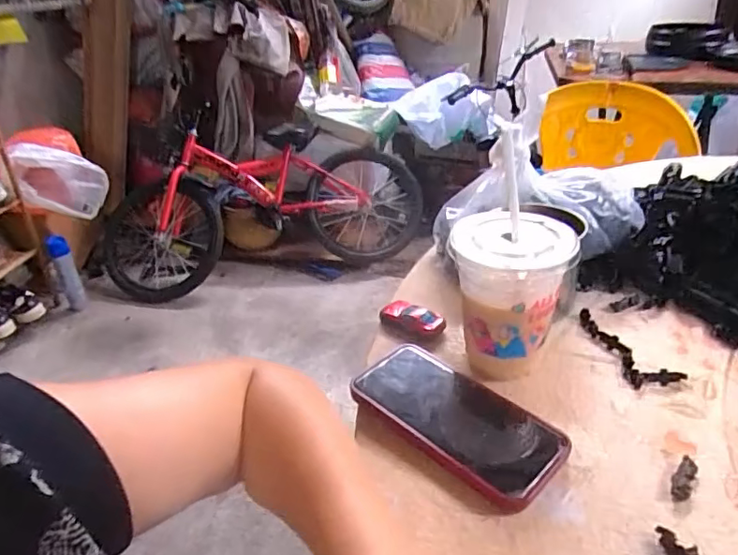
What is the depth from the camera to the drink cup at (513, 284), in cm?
43.8
